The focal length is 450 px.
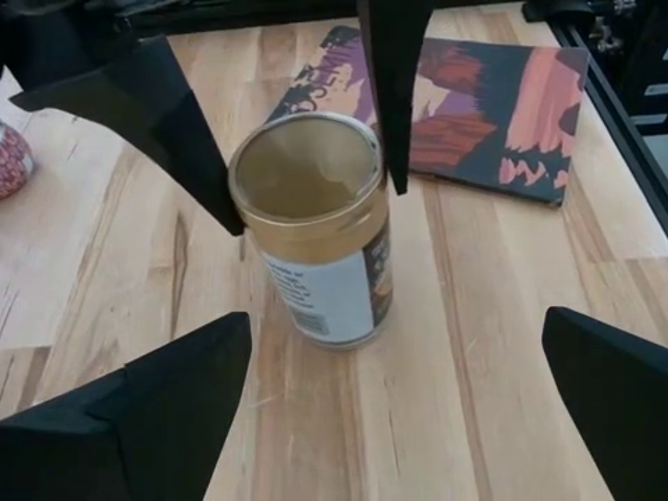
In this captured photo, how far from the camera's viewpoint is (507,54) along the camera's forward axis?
0.364m

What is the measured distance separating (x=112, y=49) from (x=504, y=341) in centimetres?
21.3

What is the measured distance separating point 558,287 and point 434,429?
0.108 meters

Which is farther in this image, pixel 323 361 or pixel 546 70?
pixel 546 70

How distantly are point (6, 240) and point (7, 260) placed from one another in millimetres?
20

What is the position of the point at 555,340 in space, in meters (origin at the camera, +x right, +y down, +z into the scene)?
(0.051, 0.020, 0.099)

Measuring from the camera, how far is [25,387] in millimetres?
251

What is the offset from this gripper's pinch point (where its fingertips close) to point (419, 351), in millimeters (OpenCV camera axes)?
(29, 33, 128)

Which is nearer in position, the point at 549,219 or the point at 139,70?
the point at 139,70

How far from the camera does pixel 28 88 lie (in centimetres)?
13.0

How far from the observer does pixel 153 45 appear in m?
0.157

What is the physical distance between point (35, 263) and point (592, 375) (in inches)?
12.85

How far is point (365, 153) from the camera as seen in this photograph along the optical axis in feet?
0.548

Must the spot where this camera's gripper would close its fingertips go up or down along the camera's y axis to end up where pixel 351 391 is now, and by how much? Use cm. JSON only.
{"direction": "down", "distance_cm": 5.2}

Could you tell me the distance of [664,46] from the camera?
1.501ft

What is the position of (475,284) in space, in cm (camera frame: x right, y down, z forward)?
(8.2, 2.0, 25.6)

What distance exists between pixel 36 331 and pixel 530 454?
27.7 cm

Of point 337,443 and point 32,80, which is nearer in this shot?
point 32,80

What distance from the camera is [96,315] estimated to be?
27.3cm

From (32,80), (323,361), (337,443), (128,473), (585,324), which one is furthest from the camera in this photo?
(323,361)

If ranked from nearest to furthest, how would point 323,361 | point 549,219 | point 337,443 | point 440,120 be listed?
point 337,443 < point 323,361 < point 549,219 < point 440,120

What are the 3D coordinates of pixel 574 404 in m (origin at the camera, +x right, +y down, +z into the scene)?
(0.051, 0.032, 0.091)

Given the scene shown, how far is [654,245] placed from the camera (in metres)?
0.256

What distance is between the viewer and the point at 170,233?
11.97 inches

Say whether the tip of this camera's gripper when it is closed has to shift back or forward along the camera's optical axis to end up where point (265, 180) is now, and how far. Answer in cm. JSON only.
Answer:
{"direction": "forward", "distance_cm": 6.8}

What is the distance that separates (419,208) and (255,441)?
17.0 cm

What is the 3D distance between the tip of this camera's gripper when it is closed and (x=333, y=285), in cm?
7.4
